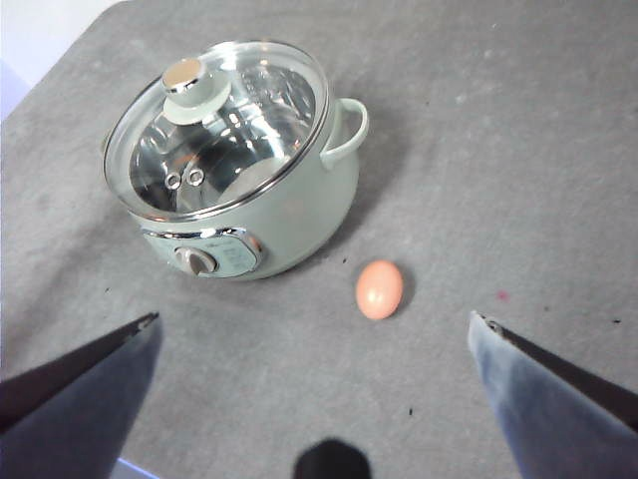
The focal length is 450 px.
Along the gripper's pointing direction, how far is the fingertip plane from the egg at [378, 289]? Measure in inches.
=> 9.7 inches
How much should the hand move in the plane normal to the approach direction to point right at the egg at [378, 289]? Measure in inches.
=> right by 1.8 inches; down by 4.6 inches
